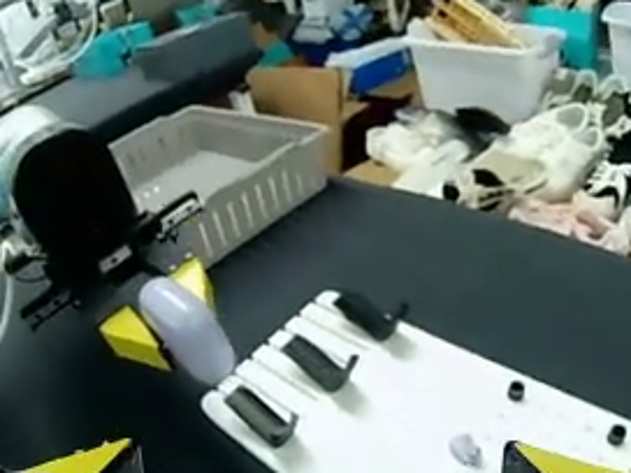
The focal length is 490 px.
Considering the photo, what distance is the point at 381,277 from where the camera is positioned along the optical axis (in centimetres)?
46.4

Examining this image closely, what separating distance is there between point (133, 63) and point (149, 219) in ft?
6.45

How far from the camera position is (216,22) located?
4.747 ft

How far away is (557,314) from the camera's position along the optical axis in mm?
373

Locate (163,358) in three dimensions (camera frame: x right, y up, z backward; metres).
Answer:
(-0.072, -0.057, -0.219)

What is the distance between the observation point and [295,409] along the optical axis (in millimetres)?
347

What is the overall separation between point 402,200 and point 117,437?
1.309 ft

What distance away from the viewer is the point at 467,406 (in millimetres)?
315

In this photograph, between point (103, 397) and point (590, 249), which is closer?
point (103, 397)

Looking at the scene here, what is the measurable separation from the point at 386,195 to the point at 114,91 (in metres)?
1.33

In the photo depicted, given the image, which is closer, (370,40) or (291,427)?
(291,427)

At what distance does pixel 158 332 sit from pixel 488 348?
0.26 meters

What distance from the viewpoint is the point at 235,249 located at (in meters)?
0.56

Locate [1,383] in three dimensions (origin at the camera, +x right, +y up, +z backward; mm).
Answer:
(-350, -157, -444)

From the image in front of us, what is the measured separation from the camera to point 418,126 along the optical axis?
3.783 feet

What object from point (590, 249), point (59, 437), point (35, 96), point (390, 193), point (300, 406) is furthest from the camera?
point (35, 96)

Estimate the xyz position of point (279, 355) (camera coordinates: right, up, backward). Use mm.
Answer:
(-30, -98, -394)

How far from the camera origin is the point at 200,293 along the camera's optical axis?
242mm

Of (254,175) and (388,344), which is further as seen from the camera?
(254,175)

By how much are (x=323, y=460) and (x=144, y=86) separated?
1433 mm

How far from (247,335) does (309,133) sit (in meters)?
0.29

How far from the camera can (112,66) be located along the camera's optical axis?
1925 millimetres

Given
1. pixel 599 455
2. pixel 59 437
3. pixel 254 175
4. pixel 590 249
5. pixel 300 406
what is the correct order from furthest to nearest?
pixel 254 175 → pixel 590 249 → pixel 59 437 → pixel 300 406 → pixel 599 455
